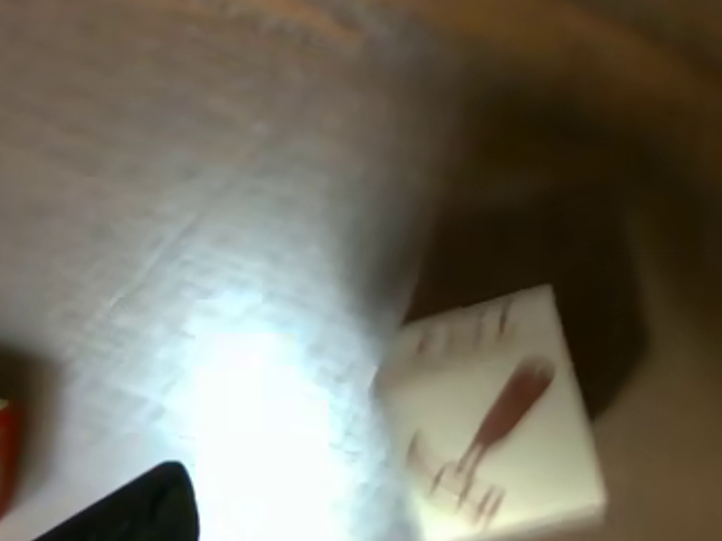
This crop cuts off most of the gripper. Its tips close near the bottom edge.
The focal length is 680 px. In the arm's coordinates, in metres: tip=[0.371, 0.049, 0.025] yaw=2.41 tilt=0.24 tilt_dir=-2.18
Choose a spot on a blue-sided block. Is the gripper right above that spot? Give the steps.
Blue-sided block: pixel (490, 440)
Spot straight below the gripper: (456, 488)
Gap right in the image ≈ 0.005 m
Gap up in the image ≈ 0.008 m
Image right, in the arm's axes = (cos(yaw), sin(yaw)) = (cos(2.41), sin(2.41)) = (-0.744, 0.668)
Image up, in the arm's axes = (-sin(yaw), cos(yaw)) = (-0.668, -0.744)
Move = gap right × image right + gap up × image up = 0.005 × (-0.744, 0.668) + 0.008 × (-0.668, -0.744) = (-0.009, -0.003) m
Goal = tip + move = (0.371, 0.049) + (-0.009, -0.003) = (0.362, 0.046) m
Distance to move = √((-0.009)² + (-0.003)²) = 0.009 m
Lined up (within 0.02 m)? 0.009 < 0.02, so yes
